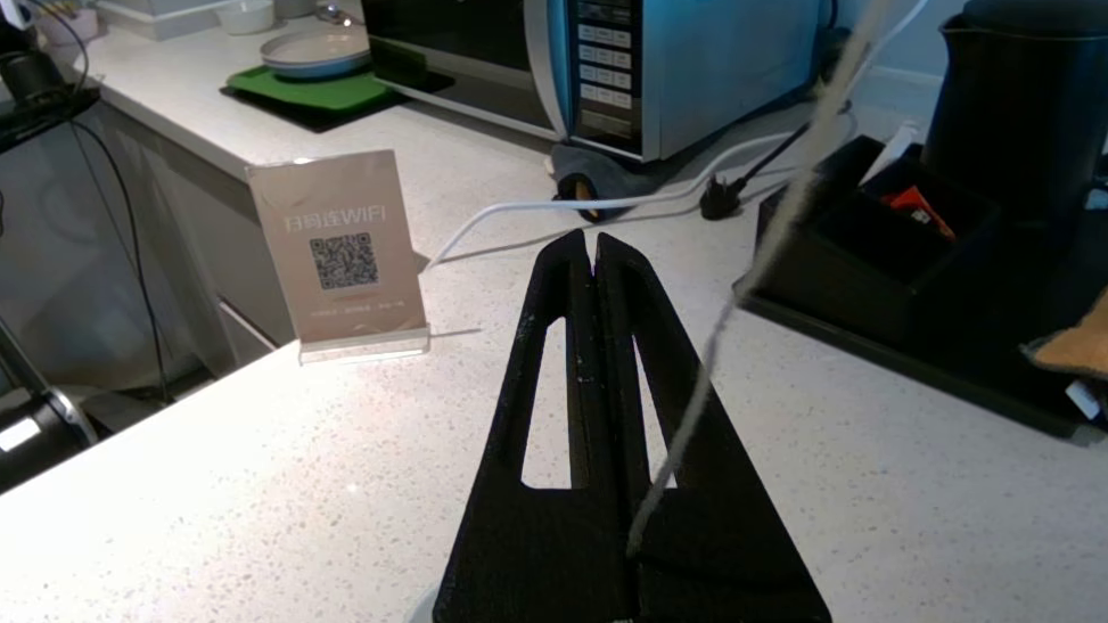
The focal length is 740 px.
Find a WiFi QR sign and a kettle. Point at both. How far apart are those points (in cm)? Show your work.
WiFi QR sign: at (342, 255), depth ≈ 54.4 cm
Kettle: at (1039, 106), depth ≈ 54.7 cm
Difference across the image ≈ 53.0 cm
Depth difference = 54.7 - 54.4 = 0.3 cm
Distance = sqrt(difference across the image^2 + depth difference^2) = sqrt(53.0^2 + 0.3^2) = 53.0 cm
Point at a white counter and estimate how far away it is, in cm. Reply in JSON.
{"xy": [139, 529], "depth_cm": 44.9}
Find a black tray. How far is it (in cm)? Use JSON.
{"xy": [936, 358], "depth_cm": 50.0}
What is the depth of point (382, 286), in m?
0.560
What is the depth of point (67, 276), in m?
1.548
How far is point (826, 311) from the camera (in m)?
0.537
